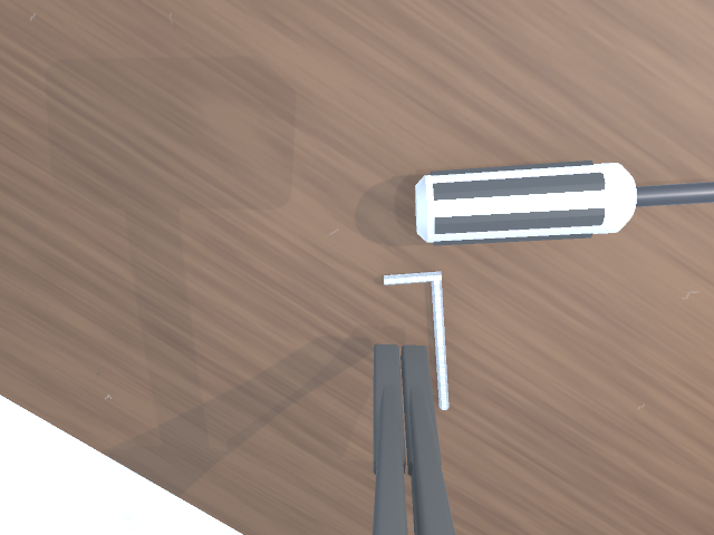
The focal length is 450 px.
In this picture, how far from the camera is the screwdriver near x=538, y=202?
128 mm
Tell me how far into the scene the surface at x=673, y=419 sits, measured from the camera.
165 mm
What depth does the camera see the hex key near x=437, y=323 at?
161 mm
